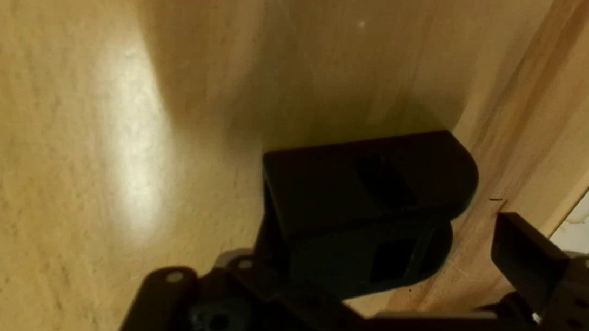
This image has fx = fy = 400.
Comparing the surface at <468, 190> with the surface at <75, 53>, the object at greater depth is the surface at <468, 190>.
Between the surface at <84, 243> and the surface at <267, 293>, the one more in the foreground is the surface at <267, 293>.
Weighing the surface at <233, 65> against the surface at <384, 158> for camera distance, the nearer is the surface at <233, 65>.
